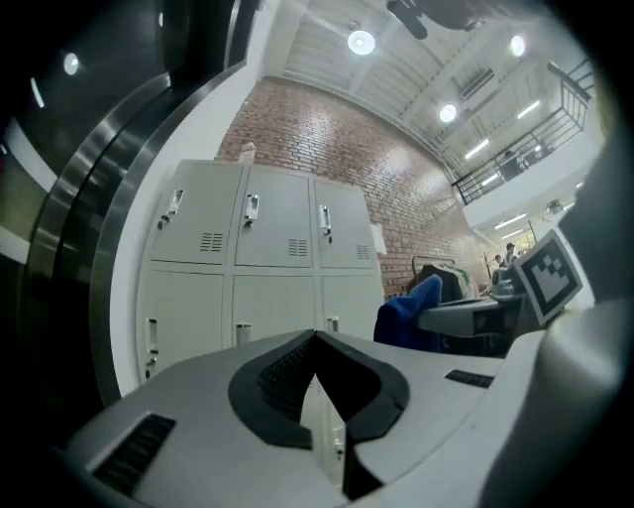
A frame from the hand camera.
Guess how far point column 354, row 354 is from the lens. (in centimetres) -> It's 7.0 centimetres away.
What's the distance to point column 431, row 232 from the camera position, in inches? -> It's roughly 67.5 inches from the lens.
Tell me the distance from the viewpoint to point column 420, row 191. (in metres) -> That's 1.956 metres.
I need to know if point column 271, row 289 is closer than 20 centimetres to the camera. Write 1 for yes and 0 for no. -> 0
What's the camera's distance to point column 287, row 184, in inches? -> Roughly 23.2 inches from the viewpoint.
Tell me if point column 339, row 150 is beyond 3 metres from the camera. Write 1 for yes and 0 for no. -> 0
